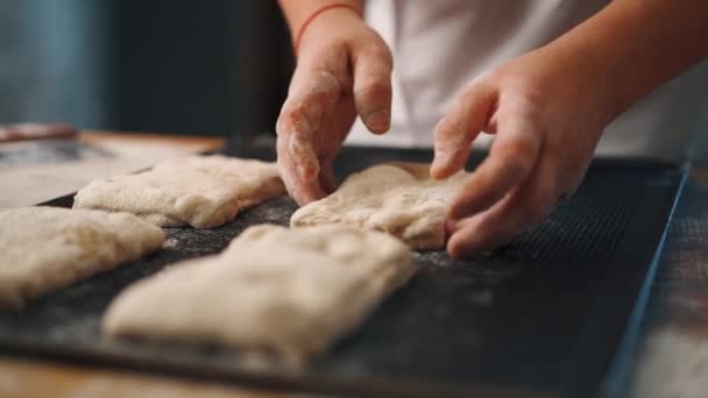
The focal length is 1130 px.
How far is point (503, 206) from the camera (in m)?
0.663
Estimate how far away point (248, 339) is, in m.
0.531
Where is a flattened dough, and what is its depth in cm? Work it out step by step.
Pixel: (268, 290)
Opposite edges: (105, 320), (415, 267)
Size in the image = sqrt((415 - 105)**2 + (320 - 267)**2) = 314 px
Physical size ~ 15.5 cm
Depth = focal length * physical size / size in the image = 1130 * 15.5 / 314 = 55.8 cm
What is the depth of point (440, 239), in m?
0.702
